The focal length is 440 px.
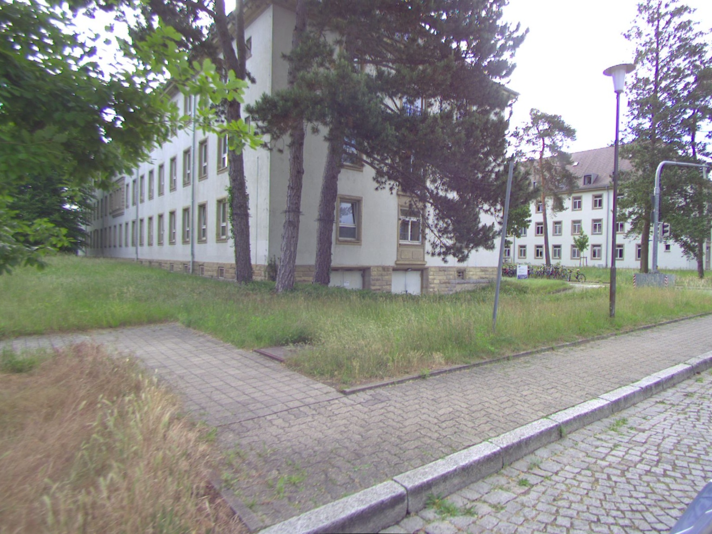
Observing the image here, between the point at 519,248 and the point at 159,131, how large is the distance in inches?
2933

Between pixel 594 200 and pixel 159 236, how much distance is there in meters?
57.3

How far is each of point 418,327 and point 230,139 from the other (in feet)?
12.7

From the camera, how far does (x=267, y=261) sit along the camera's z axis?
18.5 metres

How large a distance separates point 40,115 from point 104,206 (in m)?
54.9

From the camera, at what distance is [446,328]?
6.53 m

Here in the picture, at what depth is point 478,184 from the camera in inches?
552

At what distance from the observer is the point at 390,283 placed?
892 inches

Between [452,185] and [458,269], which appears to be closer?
[452,185]

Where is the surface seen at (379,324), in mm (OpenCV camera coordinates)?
(356, 832, 6697)

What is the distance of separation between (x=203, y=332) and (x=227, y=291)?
545 centimetres

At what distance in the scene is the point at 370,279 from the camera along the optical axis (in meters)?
21.9

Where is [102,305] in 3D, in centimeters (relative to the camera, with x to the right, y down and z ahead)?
(-535, 79, 952)

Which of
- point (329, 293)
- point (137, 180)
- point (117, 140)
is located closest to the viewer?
point (117, 140)

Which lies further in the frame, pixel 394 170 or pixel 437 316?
pixel 394 170

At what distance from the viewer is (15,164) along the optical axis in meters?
2.98

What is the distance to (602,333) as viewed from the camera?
810 centimetres

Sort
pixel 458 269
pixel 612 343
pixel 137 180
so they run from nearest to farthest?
pixel 612 343
pixel 458 269
pixel 137 180

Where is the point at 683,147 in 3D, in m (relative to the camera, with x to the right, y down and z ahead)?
(24.39, -8.57, 32.03)

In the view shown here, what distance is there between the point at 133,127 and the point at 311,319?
442 centimetres

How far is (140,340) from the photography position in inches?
290

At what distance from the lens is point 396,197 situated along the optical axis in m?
22.8

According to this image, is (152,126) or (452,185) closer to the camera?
(152,126)
